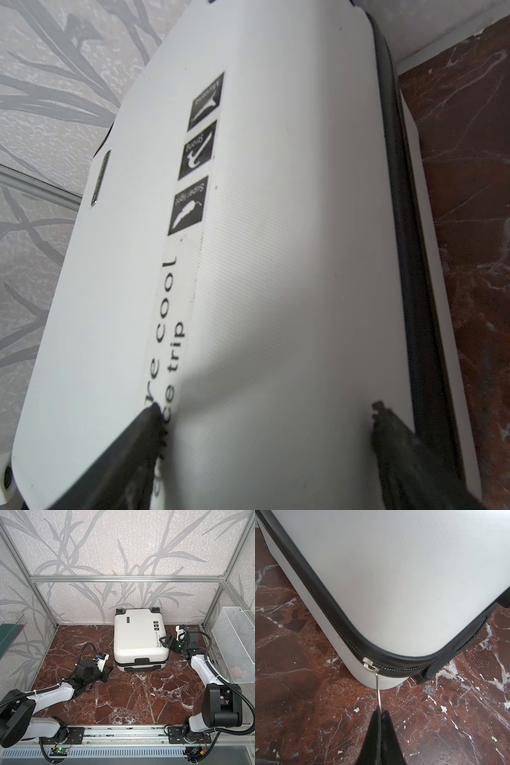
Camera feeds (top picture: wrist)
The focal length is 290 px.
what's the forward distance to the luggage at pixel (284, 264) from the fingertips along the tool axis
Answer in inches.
0.9 inches.
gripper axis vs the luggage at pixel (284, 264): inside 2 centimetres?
No.
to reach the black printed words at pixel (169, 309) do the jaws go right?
No.
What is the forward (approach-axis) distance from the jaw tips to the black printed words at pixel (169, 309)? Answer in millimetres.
30 millimetres.
